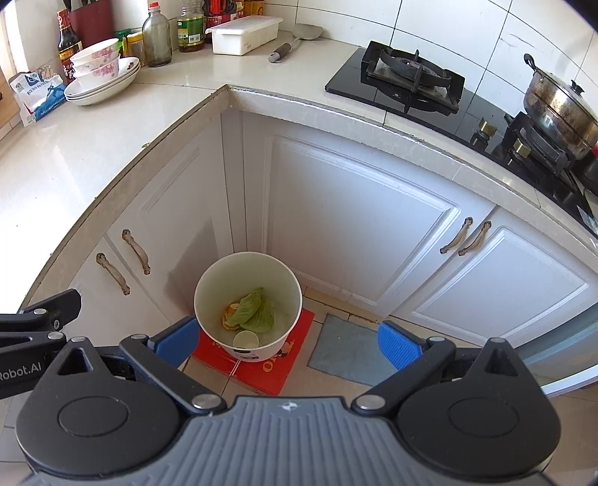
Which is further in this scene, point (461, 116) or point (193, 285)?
point (193, 285)

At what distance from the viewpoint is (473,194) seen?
47.4 cm

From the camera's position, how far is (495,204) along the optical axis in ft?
1.519

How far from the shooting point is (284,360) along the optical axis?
0.819 meters

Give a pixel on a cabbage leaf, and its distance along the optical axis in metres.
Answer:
(254, 308), 0.804 metres

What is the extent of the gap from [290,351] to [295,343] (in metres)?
0.030

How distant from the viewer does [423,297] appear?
85.0cm

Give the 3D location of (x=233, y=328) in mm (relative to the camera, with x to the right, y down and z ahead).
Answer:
(-168, 210, 793)

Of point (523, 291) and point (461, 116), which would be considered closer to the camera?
point (461, 116)

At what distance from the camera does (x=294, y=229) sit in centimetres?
81.9

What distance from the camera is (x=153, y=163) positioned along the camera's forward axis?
35.9cm

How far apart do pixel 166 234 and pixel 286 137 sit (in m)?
0.334

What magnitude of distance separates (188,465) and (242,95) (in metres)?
0.545

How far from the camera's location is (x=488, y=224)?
1.707 feet

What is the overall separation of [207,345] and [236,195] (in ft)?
1.543

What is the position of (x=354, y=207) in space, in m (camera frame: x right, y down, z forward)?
(0.155, -0.119, 0.651)

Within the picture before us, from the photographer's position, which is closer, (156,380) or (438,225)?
(156,380)

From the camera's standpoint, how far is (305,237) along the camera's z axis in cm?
82.8
